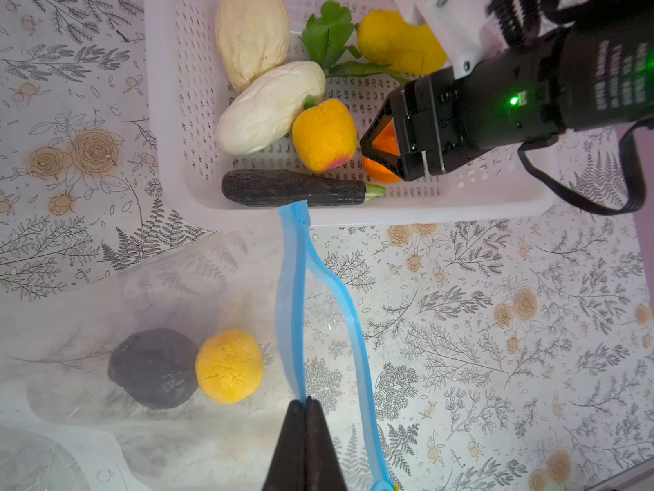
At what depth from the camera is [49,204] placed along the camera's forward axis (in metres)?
0.238

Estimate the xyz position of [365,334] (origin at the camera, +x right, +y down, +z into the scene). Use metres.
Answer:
(0.043, 0.097, 0.318)

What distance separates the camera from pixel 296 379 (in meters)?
0.085

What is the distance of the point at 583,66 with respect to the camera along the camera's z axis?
0.157 meters

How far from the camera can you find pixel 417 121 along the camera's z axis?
0.711 feet

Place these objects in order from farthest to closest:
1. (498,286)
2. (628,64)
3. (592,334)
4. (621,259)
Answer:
(621,259) → (592,334) → (498,286) → (628,64)

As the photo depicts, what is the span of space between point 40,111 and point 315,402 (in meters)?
0.354

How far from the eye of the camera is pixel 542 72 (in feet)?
0.567

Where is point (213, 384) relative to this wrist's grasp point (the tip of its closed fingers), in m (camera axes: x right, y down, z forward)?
(-0.086, 0.052, 0.123)

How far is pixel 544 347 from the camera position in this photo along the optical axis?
39.5 cm

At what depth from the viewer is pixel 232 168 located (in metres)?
0.289

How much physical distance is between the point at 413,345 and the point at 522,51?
10.64 inches

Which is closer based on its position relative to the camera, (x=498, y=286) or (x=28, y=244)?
(x=28, y=244)

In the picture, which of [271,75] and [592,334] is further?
[592,334]

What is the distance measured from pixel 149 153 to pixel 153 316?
15.4cm

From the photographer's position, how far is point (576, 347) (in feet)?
1.354

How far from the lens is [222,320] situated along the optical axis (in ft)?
0.892

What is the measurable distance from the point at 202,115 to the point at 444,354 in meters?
0.361

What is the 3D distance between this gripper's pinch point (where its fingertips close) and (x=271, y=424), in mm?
224

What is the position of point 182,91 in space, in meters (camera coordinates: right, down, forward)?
(-0.110, -0.107, 0.203)

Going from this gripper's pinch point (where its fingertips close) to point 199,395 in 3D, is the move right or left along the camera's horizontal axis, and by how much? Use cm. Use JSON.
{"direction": "left", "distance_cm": 11.9}

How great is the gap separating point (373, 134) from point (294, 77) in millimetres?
92

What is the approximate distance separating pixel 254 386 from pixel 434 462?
247 millimetres

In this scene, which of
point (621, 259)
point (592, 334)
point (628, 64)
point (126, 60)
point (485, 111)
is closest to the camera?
point (628, 64)

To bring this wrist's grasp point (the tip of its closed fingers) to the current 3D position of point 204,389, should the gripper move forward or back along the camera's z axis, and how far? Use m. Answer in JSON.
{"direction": "forward", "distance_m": 0.125}

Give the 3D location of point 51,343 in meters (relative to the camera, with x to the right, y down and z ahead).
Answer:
(-0.250, 0.083, 0.225)

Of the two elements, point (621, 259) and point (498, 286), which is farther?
point (621, 259)
